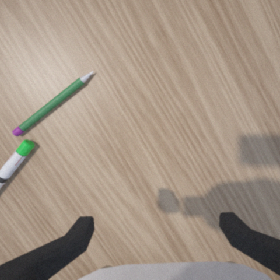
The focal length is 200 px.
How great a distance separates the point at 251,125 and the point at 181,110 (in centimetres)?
7.0

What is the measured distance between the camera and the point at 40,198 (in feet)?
0.682

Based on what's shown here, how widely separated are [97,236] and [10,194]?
0.098 meters

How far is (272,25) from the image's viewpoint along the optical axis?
173 millimetres

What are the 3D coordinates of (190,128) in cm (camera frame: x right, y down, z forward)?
(4.9, -1.1, 19.0)

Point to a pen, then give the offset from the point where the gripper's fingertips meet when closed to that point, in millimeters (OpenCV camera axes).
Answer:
(50, 105), offset (-91, -78, 75)

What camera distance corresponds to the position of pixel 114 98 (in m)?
0.189

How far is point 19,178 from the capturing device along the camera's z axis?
20.5 cm

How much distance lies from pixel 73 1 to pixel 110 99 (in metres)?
0.090

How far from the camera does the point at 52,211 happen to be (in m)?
0.210

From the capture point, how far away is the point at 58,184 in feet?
0.671

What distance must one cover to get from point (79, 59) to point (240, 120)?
0.162 metres

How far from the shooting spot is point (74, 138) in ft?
0.645

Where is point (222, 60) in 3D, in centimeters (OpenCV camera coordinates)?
(7.6, -7.3, 17.9)

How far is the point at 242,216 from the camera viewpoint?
0.202 meters
